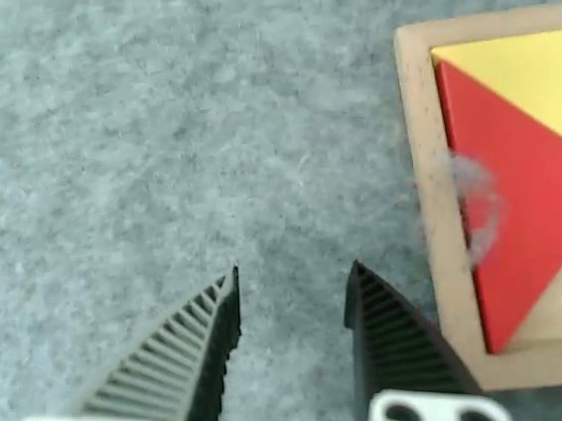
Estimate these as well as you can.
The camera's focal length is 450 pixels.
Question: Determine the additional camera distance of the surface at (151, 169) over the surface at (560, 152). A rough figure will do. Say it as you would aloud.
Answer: twenty-six millimetres

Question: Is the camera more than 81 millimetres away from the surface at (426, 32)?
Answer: yes

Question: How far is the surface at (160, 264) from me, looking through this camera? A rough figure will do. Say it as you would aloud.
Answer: one hundred fifty-nine millimetres

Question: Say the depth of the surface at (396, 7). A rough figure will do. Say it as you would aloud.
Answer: one hundred sixty-six millimetres

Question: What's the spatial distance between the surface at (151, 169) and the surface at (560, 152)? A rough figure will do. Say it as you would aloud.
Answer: one hundred thirty-eight millimetres

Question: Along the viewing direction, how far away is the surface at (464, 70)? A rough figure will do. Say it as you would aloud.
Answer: one hundred forty-nine millimetres

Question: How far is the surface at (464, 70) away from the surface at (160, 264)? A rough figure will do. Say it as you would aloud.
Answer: one hundred twenty-three millimetres

